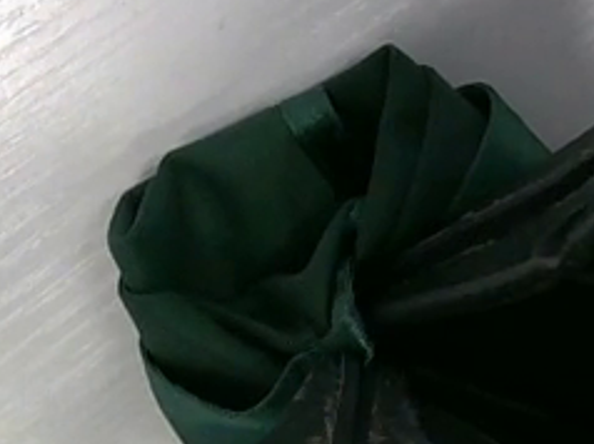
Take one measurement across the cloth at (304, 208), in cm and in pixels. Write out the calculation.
Actual span ~ 7.0 cm
Edge pixels: (145, 363), (439, 78)
Span in the image = sqrt((439 - 145)**2 + (363 - 78)**2) = 409 px
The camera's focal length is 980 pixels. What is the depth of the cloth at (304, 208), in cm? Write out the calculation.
Depth = focal length * actual span / span in the image = 980 * 7.0 / 409 = 16.8 cm
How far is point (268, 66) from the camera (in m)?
0.17
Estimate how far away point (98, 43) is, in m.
0.16
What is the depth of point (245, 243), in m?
0.17
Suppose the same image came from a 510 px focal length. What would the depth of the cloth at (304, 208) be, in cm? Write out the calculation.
Depth = focal length * actual span / span in the image = 510 * 7.0 / 409 = 8.7 cm
